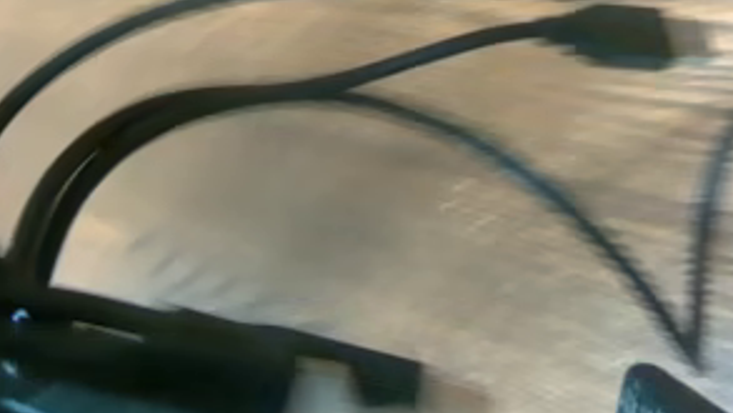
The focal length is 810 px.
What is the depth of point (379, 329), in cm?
37.5
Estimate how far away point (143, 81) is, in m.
0.564
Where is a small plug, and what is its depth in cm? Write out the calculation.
Position in the image: (631, 36)
Edge pixels: (544, 37), (704, 37)
Span in pixels = 704 - 544 = 160 px
Real span: about 6.4 cm
Depth = focal length * real span / span in pixels = 810 * 6.4 / 160 = 32.4 cm
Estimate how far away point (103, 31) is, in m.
0.621
